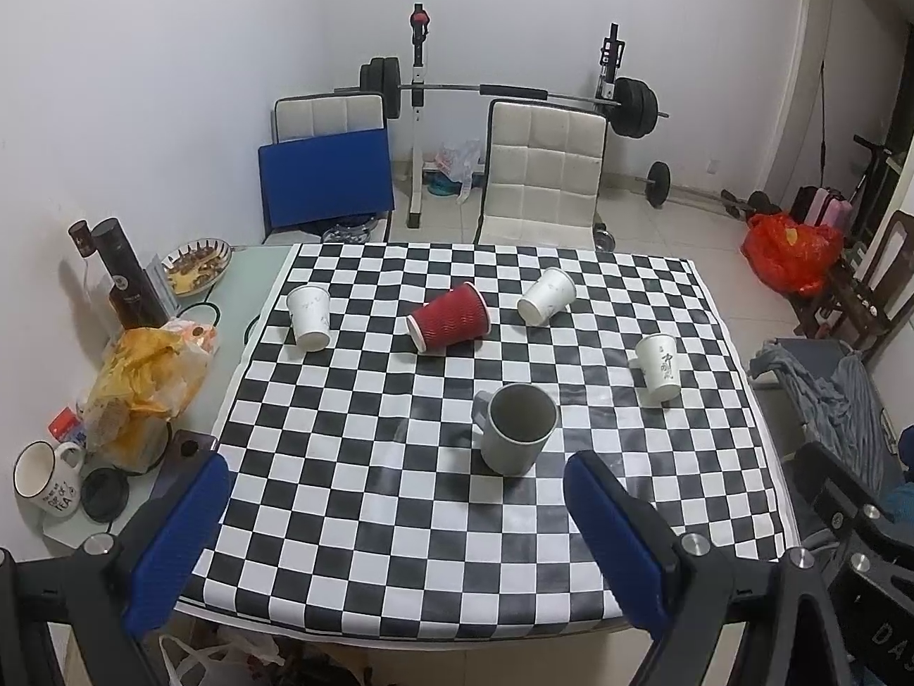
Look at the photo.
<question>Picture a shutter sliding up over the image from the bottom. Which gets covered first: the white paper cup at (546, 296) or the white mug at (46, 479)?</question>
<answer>the white mug</answer>
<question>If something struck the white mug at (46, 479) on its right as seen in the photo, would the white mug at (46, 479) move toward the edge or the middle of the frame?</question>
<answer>the edge</answer>
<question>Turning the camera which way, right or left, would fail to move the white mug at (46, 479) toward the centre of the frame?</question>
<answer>right</answer>
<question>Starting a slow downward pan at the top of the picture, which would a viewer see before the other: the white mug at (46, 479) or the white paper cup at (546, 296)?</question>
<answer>the white paper cup</answer>
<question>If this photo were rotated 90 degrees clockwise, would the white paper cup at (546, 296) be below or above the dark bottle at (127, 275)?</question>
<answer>below</answer>
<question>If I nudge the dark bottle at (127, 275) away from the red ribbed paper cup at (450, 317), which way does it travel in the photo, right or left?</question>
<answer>left</answer>
